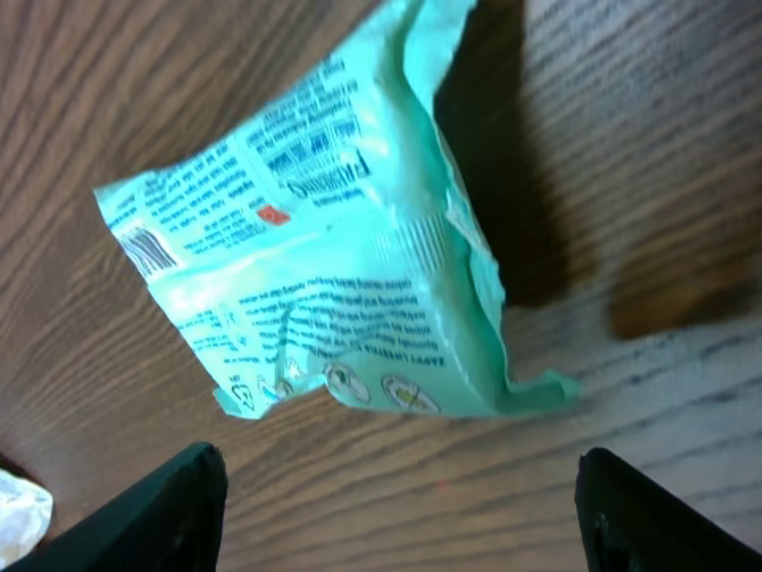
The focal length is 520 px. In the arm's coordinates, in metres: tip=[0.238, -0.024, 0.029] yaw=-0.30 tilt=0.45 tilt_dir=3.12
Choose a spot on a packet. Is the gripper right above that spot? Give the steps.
Packet: pixel (302, 240)
Spot straight below the gripper: (482, 350)
Offset right in the image ≈ -0.028 m
Offset up in the image ≈ 0.036 m
Image right, in the arm's axes = (cos(yaw), sin(yaw)) = (cos(-0.30), sin(-0.30)) = (0.955, -0.296)
Image up, in the arm's axes = (-sin(yaw), cos(yaw)) = (0.296, 0.955)
Move = offset right · image right + offset up · image up = -0.028 · (0.955, -0.296) + 0.036 · (0.296, 0.955) = (-0.016, 0.043) m
Target = tip + move = (0.238, -0.024) + (-0.016, 0.043) = (0.222, 0.019) m
Length of the move = √((-0.016)² + 0.043²) = 0.046 m
Lined up (within 0.02 m)? 0.046 ≥ 0.02, so no
